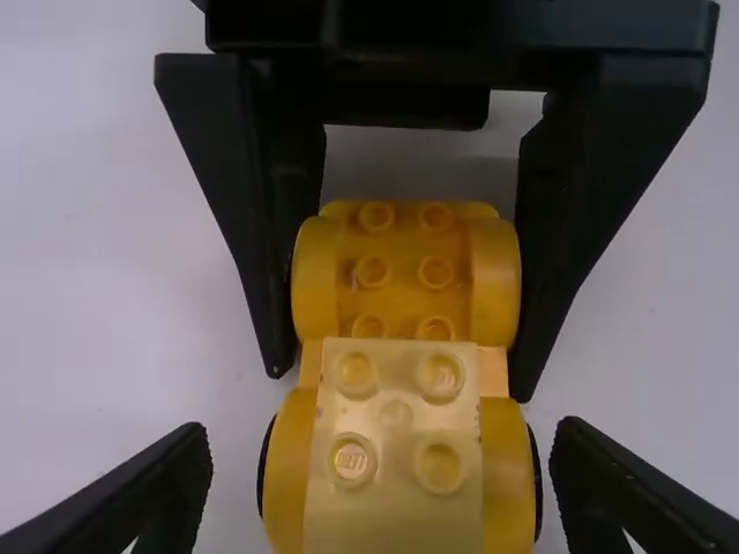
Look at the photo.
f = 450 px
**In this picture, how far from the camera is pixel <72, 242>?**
around 156 millimetres

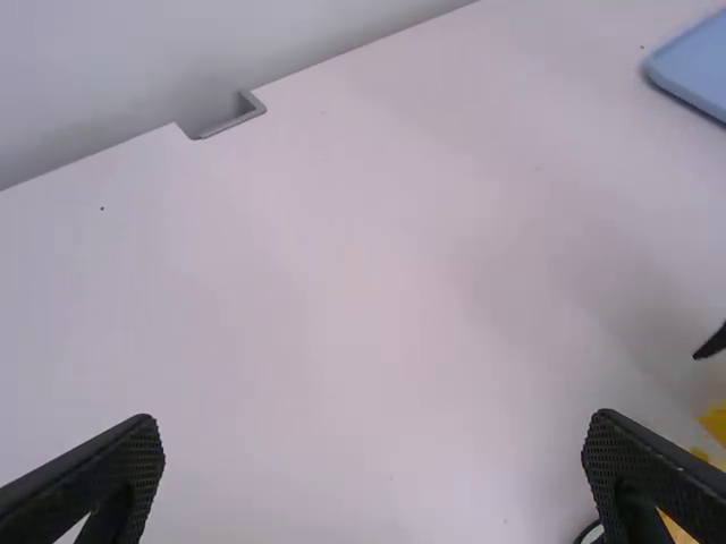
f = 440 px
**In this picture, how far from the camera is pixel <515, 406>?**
around 240 millimetres

